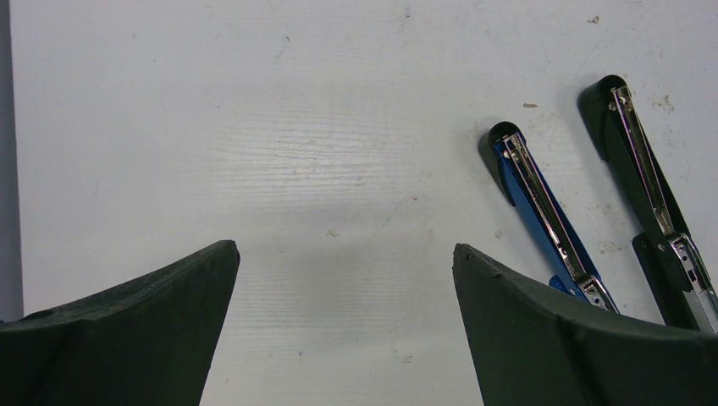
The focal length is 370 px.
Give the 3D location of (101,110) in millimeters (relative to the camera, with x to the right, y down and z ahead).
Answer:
(-190, -72, 269)

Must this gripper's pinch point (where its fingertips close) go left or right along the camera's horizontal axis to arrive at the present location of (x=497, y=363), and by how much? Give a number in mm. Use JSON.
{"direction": "right", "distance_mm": 44}

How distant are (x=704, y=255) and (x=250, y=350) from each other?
40.2 centimetres

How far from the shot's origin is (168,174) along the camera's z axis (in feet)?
0.905

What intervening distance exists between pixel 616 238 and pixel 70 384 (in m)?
0.373

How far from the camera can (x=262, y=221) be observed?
0.932 ft

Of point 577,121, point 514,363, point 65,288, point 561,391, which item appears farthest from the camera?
point 577,121

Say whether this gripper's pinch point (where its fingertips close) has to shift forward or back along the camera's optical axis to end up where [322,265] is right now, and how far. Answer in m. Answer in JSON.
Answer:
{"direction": "forward", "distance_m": 0.140}

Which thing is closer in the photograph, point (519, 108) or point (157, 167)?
point (157, 167)

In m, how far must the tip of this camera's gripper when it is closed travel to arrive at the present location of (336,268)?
0.145

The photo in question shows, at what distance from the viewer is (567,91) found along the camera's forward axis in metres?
0.306

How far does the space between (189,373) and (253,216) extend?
0.183 m

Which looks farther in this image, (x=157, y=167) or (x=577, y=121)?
(x=577, y=121)

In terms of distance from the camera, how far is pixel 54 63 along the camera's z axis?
26.5 centimetres

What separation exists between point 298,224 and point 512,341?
0.214 m

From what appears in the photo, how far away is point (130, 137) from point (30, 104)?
73 mm

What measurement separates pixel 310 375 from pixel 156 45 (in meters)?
0.280

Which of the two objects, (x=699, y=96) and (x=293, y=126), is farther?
(x=699, y=96)

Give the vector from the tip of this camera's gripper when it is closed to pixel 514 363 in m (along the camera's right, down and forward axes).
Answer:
(0.045, 0.022, -0.058)

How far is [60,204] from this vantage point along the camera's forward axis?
26.9cm

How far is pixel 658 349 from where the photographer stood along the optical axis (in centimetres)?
4.8

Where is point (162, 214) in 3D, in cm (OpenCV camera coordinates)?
(-14.7, 0.5, 27.6)

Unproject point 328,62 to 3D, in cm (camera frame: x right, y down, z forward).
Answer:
(-2.2, -11.3, 28.5)

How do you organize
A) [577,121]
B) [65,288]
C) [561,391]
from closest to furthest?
[561,391]
[65,288]
[577,121]

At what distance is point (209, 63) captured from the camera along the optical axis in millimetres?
276

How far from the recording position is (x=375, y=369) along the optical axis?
0.973 feet

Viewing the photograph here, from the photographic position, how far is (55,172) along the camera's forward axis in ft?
0.879
